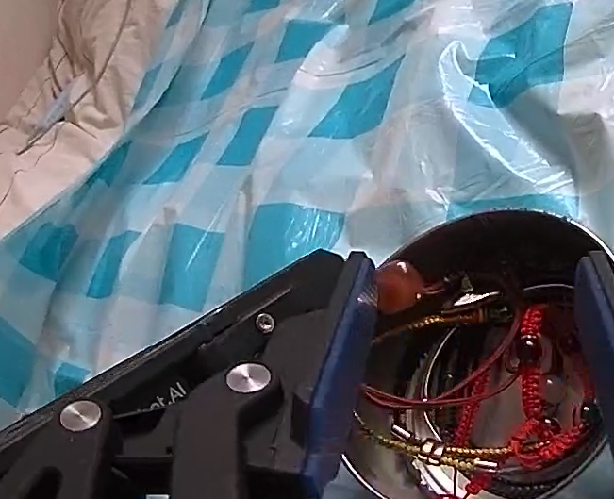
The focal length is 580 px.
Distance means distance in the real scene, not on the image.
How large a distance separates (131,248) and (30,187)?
7.78 inches

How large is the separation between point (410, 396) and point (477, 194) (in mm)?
93

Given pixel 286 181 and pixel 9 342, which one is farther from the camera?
pixel 9 342

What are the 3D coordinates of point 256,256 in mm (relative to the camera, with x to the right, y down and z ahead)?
(-26, 4, 293)

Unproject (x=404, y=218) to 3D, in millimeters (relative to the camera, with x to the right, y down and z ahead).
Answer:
(43, -14, 253)

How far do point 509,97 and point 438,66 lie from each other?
51 mm

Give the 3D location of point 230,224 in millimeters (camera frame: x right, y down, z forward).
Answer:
(-45, -13, 339)

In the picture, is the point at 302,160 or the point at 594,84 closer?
the point at 594,84

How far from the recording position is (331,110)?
354 mm

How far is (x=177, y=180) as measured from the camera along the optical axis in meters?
0.46

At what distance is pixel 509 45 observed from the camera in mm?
265

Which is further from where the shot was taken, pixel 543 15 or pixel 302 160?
pixel 302 160

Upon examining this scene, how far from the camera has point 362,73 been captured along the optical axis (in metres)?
0.36

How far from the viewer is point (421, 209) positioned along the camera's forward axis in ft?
0.81

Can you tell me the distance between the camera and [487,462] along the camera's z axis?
0.500ft

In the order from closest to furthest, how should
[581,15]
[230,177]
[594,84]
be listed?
[594,84]
[581,15]
[230,177]

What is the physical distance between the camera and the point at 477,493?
5.74 inches

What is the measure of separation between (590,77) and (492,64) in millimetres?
66

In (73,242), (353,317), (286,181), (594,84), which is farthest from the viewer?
(73,242)

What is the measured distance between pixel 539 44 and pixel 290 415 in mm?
230

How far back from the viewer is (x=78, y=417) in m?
0.08

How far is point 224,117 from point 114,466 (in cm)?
41.3

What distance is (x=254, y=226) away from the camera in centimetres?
30.4
